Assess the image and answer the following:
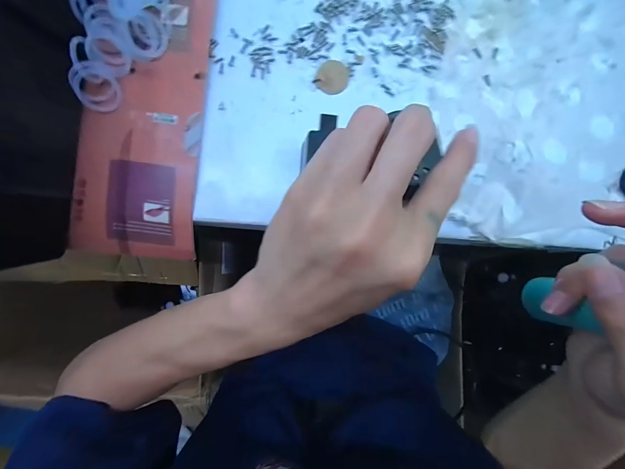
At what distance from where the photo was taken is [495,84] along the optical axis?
236 mm

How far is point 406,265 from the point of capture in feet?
0.36

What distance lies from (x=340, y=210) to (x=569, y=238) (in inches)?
9.91

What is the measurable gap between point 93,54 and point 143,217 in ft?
0.48

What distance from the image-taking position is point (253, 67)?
25.5cm

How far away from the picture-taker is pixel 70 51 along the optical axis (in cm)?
23.0

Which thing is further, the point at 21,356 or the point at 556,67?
the point at 21,356

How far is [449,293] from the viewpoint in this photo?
464 millimetres

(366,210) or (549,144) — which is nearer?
(366,210)

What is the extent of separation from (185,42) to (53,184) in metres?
0.17

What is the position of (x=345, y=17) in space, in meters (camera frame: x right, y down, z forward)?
(0.029, -0.191, 0.247)

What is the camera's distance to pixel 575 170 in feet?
0.79

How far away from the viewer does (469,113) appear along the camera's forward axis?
0.24 meters

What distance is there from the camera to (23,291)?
0.58m

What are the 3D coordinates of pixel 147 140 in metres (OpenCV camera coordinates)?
(-0.153, -0.087, 0.260)

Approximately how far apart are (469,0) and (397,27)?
6.3 cm

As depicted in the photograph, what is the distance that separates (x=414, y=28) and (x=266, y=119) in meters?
0.15

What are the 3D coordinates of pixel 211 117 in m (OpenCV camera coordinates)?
(-0.093, -0.108, 0.259)

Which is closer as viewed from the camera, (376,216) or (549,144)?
(376,216)

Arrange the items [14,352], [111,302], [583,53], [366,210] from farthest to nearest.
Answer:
[111,302], [14,352], [583,53], [366,210]

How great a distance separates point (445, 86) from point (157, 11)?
0.839ft

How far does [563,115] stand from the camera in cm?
23.7

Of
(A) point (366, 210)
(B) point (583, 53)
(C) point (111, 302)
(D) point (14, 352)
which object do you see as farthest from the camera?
(C) point (111, 302)
